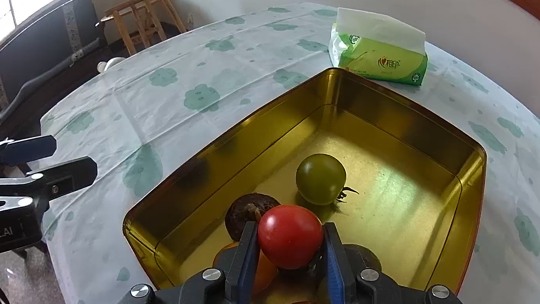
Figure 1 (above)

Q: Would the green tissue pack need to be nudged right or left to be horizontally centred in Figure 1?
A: left
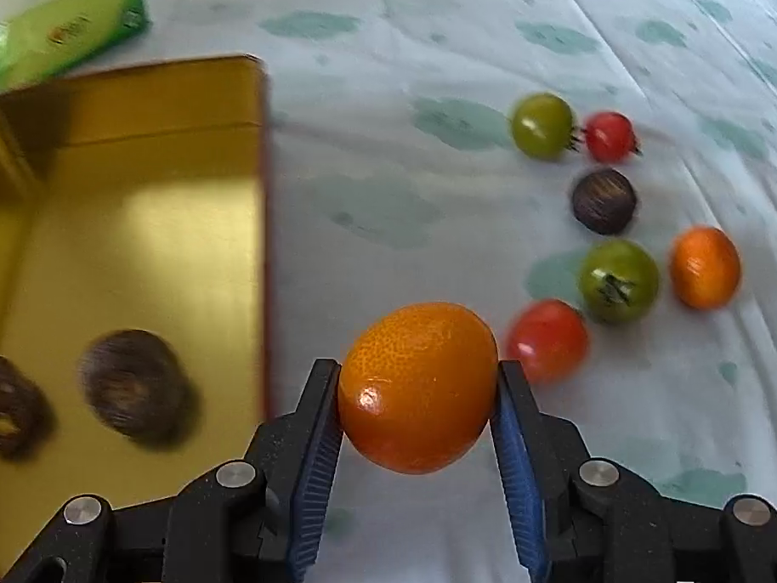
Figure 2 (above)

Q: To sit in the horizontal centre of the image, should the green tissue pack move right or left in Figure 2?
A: right
